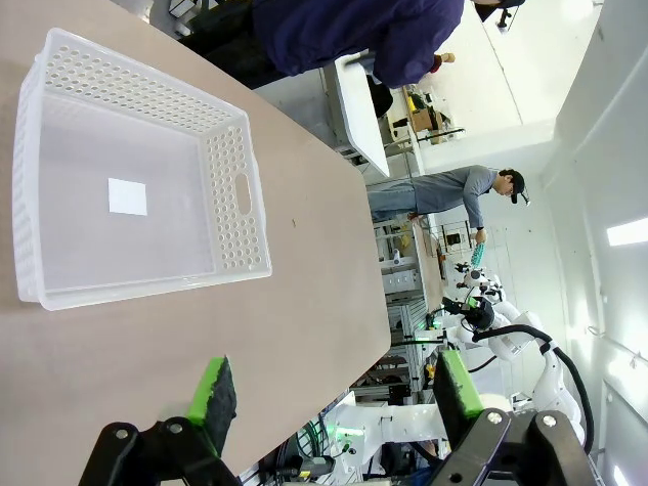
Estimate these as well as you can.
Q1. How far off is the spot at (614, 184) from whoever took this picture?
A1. Somewhere near 278.2 centimetres.

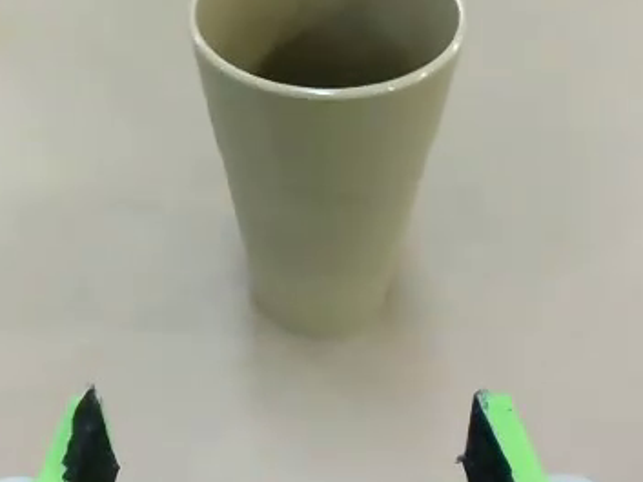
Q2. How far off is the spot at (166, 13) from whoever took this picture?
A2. Somewhere near 44.6 centimetres.

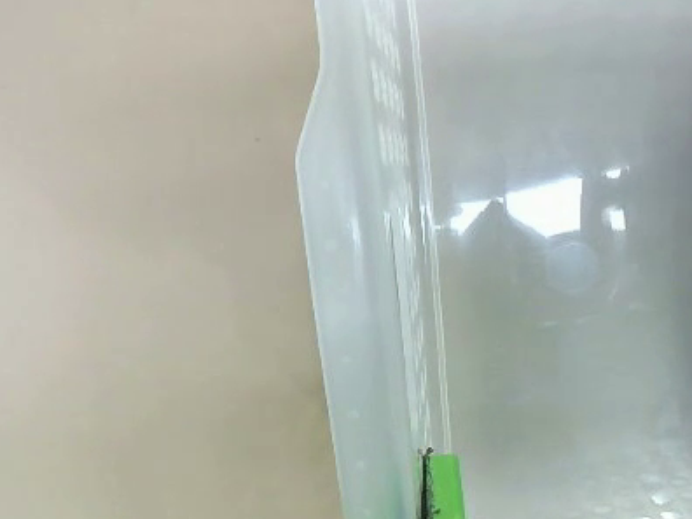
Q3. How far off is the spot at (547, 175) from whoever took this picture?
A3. Somewhere near 18.4 centimetres.

